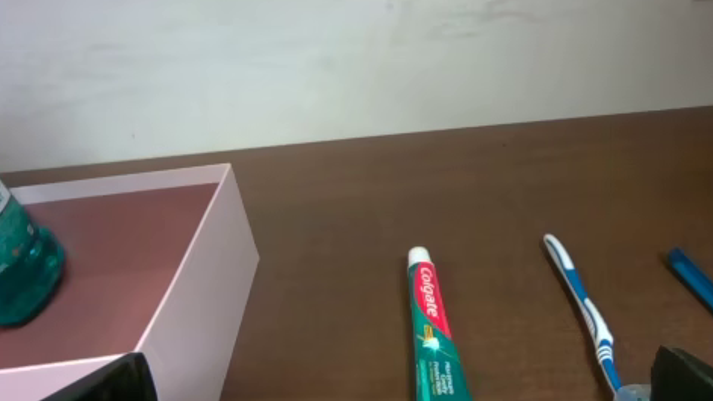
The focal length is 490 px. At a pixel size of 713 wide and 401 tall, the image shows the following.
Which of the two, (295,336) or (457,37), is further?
(457,37)

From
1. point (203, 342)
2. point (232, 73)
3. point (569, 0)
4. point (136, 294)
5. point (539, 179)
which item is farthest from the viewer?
point (232, 73)

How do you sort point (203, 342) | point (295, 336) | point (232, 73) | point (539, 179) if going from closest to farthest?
1. point (203, 342)
2. point (295, 336)
3. point (539, 179)
4. point (232, 73)

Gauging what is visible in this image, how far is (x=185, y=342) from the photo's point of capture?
0.874 feet

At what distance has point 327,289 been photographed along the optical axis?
1.253 ft

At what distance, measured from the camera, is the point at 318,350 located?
0.33m

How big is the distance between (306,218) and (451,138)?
221 millimetres

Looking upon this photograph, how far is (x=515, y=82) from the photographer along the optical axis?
1.924ft

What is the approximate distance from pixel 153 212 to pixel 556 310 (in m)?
0.31

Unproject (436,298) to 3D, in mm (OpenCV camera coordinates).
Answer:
(54, 66, 327)

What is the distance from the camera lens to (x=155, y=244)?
41.2 cm

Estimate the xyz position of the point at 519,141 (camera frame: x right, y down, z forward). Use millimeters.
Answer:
(191, -69, 560)

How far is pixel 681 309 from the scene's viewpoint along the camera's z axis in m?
0.31

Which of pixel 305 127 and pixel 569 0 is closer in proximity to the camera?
pixel 569 0

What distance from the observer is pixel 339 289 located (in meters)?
0.38

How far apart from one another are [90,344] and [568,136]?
0.51 metres

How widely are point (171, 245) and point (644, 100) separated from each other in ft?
1.84

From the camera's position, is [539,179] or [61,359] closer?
[61,359]

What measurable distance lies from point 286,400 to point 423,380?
0.275 ft

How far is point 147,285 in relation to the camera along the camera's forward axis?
16.51 inches

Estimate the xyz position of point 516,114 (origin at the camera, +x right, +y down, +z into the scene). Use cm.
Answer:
(20.3, -10.9, 60.6)

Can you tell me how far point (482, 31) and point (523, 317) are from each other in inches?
14.31

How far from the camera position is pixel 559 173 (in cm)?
48.6
